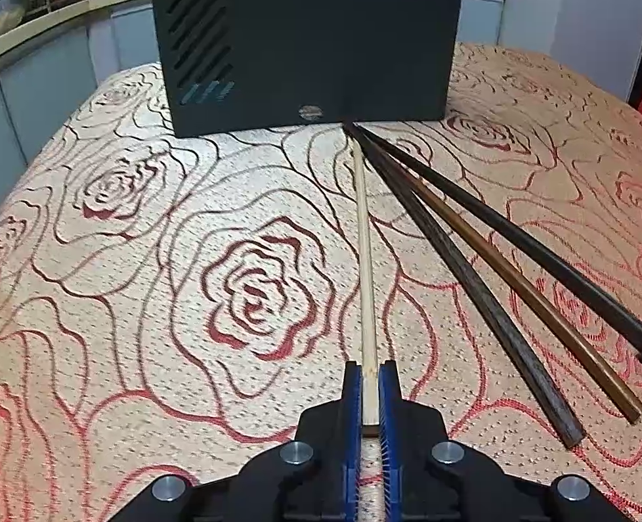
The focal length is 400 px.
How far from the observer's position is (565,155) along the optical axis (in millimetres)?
256

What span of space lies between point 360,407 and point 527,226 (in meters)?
0.147

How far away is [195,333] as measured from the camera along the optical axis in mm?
151

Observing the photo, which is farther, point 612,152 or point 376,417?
point 612,152

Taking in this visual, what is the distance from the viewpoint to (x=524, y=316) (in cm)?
15.1

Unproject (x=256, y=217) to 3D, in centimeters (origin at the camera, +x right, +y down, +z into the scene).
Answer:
(-3.3, -2.2, 20.4)

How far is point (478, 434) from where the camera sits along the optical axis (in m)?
0.116

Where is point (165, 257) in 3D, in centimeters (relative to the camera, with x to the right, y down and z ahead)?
(-7.5, -0.2, 18.4)

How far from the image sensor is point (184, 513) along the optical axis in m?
0.058

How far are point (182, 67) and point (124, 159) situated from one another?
7.7 cm

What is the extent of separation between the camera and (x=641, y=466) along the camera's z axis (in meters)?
0.096

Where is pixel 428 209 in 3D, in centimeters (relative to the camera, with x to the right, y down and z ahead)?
(5.6, -2.7, 20.7)

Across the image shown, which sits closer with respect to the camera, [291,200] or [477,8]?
[291,200]

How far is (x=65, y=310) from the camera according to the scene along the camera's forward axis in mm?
161

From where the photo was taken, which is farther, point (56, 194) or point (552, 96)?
point (552, 96)

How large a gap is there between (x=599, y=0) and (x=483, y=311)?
101.7 cm

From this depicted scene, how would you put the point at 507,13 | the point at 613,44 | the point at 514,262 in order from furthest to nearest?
the point at 507,13 > the point at 613,44 > the point at 514,262

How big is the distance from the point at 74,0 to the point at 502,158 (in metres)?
1.461

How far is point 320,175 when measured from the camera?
0.757ft

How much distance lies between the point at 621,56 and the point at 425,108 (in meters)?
0.946

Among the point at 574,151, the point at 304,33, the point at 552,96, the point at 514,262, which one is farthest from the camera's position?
the point at 552,96

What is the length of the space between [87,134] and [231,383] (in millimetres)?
296

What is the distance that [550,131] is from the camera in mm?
289
